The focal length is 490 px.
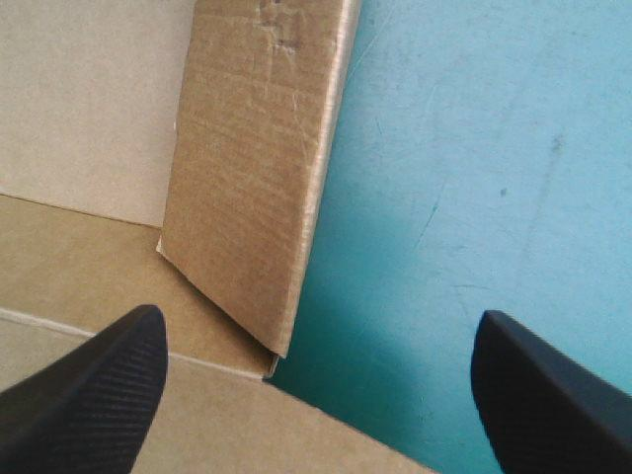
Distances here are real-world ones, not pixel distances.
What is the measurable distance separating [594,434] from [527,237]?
20.5 centimetres

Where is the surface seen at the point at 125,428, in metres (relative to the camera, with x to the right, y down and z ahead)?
(-0.038, 0.044, 0.100)

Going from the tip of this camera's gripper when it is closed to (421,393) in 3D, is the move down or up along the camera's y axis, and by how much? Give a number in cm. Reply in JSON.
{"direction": "down", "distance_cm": 6.7}

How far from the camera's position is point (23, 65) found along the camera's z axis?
0.885ft

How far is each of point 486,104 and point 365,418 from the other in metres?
0.183

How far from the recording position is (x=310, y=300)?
27.0cm

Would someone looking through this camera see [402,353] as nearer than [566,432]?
No

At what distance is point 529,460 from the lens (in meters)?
0.094

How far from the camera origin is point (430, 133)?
0.263m

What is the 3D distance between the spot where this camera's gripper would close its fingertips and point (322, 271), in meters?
0.147

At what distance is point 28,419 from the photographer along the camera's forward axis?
0.233 ft

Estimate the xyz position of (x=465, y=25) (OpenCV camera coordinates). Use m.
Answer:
(0.080, -0.100, 0.261)

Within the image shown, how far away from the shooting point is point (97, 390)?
0.088 m

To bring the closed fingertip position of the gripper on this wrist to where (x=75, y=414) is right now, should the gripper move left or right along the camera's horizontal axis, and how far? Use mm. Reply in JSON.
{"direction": "left", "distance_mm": 40}

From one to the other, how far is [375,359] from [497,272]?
0.082 metres

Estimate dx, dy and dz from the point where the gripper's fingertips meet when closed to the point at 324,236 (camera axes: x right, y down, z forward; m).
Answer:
(0.004, -0.020, 0.146)

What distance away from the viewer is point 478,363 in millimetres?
118

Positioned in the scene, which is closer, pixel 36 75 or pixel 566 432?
pixel 566 432

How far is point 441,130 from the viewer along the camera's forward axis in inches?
10.36

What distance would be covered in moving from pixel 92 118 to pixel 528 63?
237mm

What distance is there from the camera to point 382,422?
271 millimetres

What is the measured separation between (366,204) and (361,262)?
3.2cm

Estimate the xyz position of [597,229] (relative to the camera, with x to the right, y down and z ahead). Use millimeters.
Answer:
(151, 8, 263)

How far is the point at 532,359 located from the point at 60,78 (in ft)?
0.891
